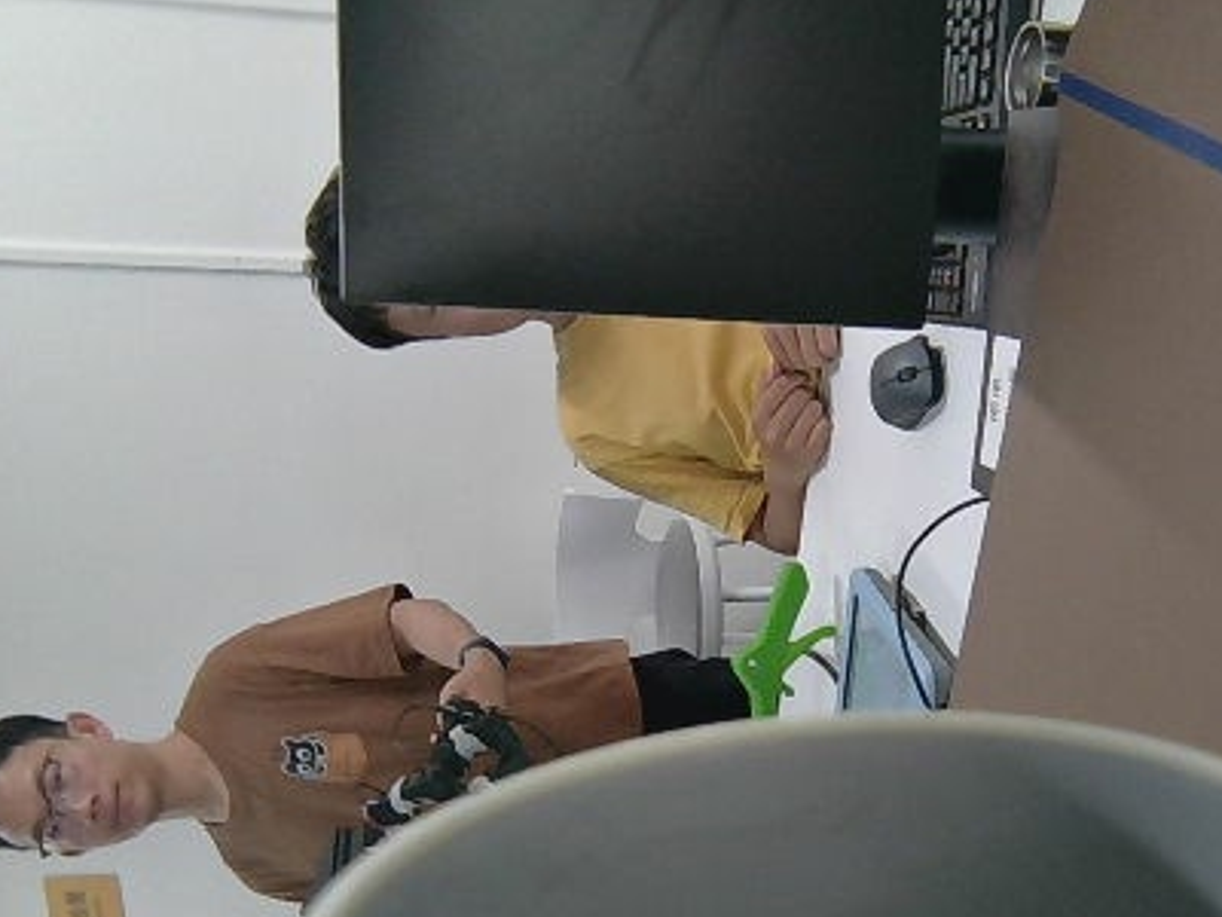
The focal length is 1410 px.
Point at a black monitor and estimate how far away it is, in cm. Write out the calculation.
Pixel: (594, 123)
Edges: (343, 132), (939, 132)
Size in the image = 939 - 343 = 596 px
Physical size ~ 31.3 cm
Distance = focal length * physical size / size in the image = 1410 * 31.3 / 596 = 74.0 cm
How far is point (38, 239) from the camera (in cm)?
236.6
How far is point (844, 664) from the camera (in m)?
1.305
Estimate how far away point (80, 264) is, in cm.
239.4
